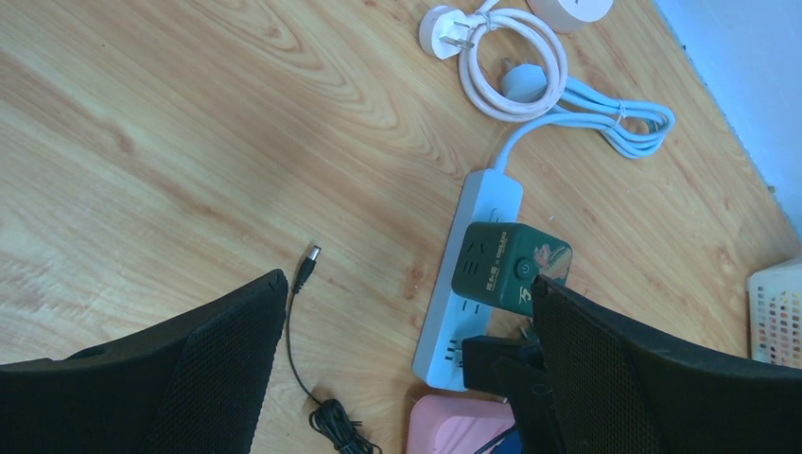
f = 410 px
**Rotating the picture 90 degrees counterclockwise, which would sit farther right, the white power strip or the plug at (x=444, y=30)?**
the white power strip

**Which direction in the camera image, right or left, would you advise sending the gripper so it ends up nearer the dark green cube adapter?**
right

